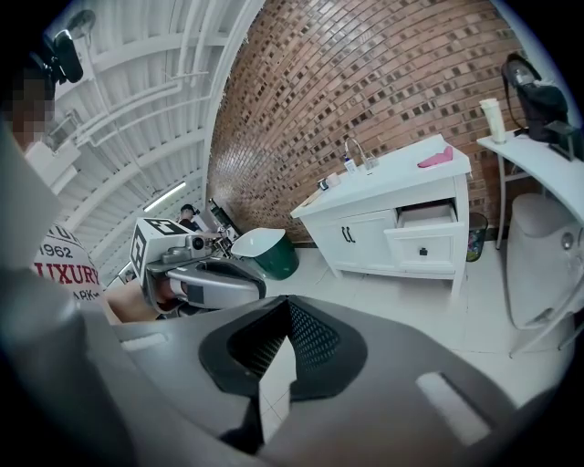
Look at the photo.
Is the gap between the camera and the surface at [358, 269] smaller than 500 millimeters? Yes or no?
no

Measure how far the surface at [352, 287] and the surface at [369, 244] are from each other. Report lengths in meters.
0.462 meters

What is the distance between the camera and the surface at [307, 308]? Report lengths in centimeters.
8.2 centimeters

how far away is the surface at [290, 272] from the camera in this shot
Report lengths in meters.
1.812 meters

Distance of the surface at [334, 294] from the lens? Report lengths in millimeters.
1122 millimeters

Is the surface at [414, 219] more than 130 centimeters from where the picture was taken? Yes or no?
no

